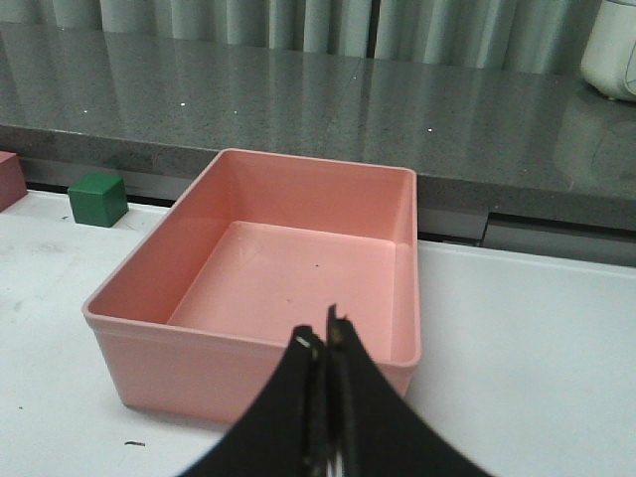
Q: Is the spot at 478,344 less than 100 centimeters out from the lens?
A: yes
Q: What's the depth to the spot at 222,338 (centimetres)? Use a full sentence.
A: The estimated depth of the spot at 222,338 from the camera is 33.2 centimeters.
Q: the spot at 184,360 vs the spot at 451,277, which is further away
Use a full sentence.
A: Between the spot at 184,360 and the spot at 451,277, the greater distance from the camera belongs to the spot at 451,277.
Q: Now find how far the spot at 300,33 is from the spot at 478,344. [centimetres] Use a full sentence.
A: The segment joining the spot at 478,344 and the spot at 300,33 has a length of 92.4 centimeters.
Q: Please tell me whether the spot at 340,462 or the spot at 300,33 is farther from the camera. Use a full sentence.
A: When the spot at 340,462 and the spot at 300,33 are compared by camera distance, the farther is the spot at 300,33.
Q: Along the viewing direction, how far away is the spot at 529,203 (centimetres)? Use a full sentence.
A: The spot at 529,203 is at a depth of 59.0 centimeters.
